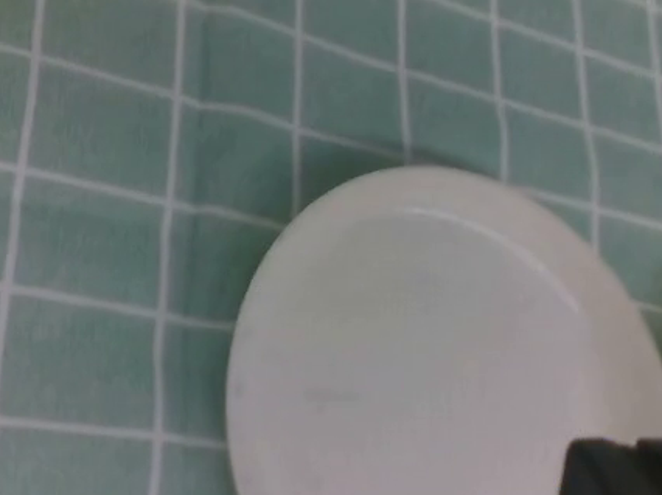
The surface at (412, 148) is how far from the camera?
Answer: Close to 36.2 centimetres.
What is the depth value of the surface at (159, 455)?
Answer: Estimated at 27.1 centimetres.
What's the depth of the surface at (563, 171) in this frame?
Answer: I'd say 40.4 centimetres.
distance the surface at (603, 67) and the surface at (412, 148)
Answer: About 12.1 centimetres.
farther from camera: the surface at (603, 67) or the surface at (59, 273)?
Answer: That's the surface at (603, 67).
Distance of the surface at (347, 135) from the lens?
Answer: The camera is 34.8 centimetres from the surface at (347, 135).
